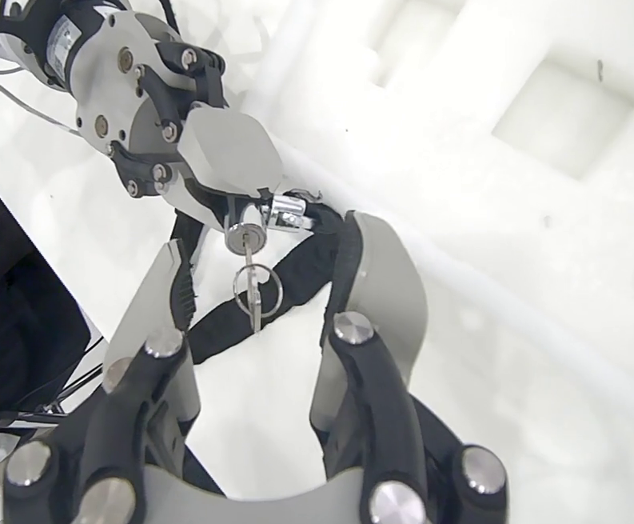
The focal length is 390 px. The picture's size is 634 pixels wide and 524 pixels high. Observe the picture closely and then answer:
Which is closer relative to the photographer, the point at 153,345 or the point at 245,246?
the point at 153,345

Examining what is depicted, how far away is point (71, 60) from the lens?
18.2 centimetres

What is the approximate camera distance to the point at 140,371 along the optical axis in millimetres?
79

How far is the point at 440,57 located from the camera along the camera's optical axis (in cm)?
20.6

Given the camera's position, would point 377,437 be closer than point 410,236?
Yes

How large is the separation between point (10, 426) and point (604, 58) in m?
0.81

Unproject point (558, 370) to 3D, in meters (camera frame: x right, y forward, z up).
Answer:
(0.137, 0.234, -0.063)

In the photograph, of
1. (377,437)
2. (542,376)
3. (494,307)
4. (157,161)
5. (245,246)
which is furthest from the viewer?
(542,376)

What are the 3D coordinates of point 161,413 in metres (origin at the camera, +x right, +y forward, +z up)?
(-0.032, 0.076, -0.031)

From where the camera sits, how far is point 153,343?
0.285 ft

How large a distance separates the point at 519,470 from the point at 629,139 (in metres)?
0.20

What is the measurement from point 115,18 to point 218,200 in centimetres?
10.6

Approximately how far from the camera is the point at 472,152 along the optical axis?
0.21m

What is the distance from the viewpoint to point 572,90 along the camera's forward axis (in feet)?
0.62

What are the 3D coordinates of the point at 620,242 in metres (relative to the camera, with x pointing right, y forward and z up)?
(0.140, 0.189, 0.008)

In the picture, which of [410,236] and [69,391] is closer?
[410,236]

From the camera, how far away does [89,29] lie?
0.587 feet

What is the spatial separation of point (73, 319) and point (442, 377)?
614 mm

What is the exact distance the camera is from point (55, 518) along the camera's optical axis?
58 mm

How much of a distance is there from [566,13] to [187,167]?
200mm

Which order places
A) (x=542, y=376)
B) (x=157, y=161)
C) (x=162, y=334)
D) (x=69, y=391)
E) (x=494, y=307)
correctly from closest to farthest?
(x=162, y=334), (x=157, y=161), (x=494, y=307), (x=542, y=376), (x=69, y=391)

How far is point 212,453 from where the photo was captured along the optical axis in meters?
0.34

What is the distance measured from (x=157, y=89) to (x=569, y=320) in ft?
0.74
